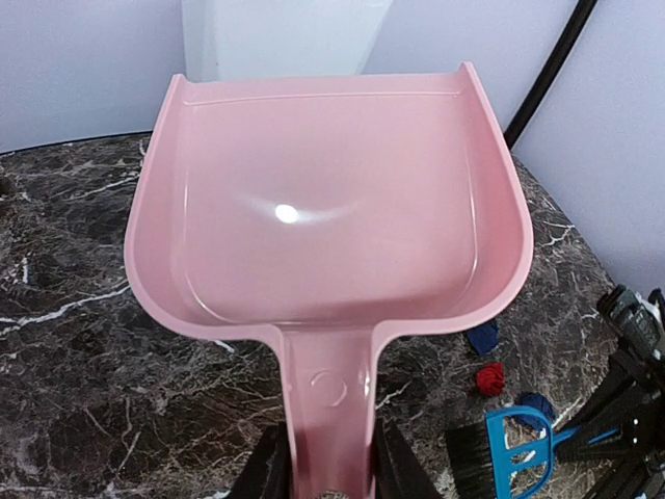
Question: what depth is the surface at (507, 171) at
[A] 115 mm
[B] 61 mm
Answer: A

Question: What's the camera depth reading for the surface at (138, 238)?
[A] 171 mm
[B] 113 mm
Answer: B

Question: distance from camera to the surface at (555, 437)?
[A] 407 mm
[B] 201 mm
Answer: B

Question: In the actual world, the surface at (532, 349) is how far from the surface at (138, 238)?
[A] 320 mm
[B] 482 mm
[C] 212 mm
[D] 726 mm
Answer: B

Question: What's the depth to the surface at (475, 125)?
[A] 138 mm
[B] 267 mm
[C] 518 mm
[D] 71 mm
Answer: A

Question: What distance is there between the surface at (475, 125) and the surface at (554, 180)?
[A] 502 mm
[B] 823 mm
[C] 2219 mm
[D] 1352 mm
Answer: B

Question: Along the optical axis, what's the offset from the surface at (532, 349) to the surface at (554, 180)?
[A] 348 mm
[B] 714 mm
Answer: A

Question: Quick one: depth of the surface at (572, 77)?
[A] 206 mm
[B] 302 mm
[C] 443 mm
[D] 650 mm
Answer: D

